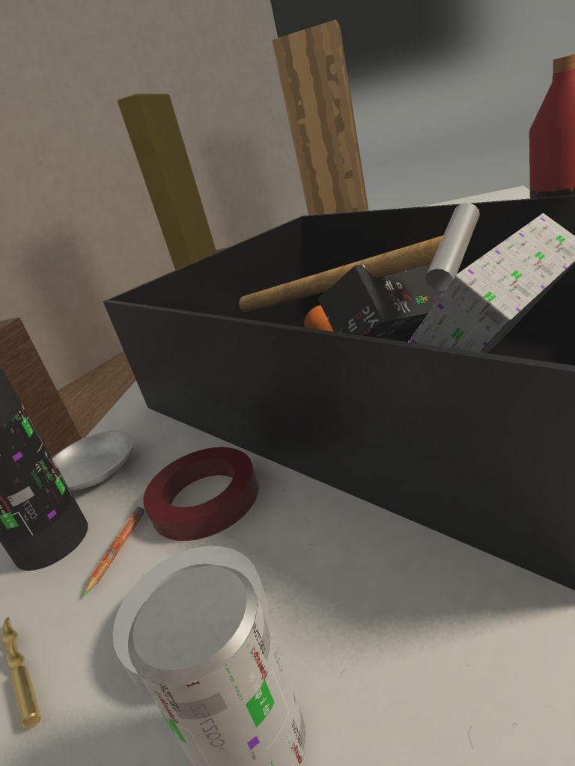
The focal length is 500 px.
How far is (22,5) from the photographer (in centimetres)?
303.3

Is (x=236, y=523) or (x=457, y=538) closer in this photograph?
(x=457, y=538)

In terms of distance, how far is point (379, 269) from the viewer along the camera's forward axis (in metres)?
0.566

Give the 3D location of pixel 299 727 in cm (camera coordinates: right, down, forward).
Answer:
(0.7, 19.6, 28.6)

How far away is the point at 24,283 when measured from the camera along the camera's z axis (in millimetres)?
3184

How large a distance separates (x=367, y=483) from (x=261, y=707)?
0.230 meters

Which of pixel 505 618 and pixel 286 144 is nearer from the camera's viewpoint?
pixel 505 618

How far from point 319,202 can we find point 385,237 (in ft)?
7.197

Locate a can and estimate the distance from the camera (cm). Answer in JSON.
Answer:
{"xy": [217, 671], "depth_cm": 22.4}

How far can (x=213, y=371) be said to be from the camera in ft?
1.812

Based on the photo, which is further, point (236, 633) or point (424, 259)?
point (424, 259)

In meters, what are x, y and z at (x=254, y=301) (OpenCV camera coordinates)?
(-0.047, -0.115, 0.712)

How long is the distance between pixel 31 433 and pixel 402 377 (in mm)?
341

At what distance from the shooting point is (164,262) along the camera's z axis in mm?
4069

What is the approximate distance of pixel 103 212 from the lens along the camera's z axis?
11.784 feet

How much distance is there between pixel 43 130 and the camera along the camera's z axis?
3197 mm

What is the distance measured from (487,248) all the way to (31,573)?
0.665m

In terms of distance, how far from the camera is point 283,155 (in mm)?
5200
